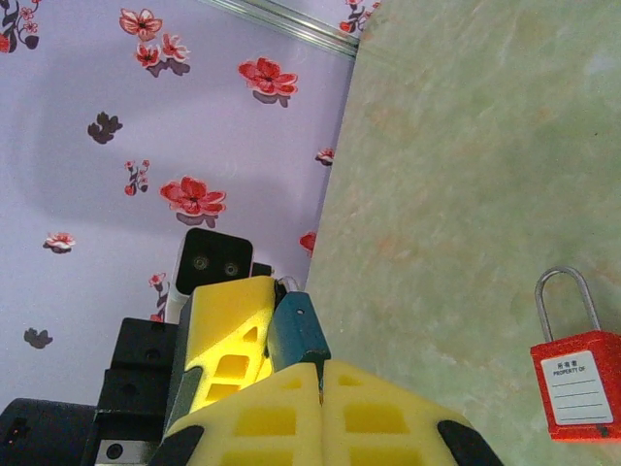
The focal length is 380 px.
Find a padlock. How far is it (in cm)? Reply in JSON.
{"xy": [580, 383], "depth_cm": 17.3}
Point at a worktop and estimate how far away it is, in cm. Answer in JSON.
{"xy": [485, 146], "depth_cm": 30.5}
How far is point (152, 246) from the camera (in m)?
0.68
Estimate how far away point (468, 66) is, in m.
0.35
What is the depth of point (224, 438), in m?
0.06
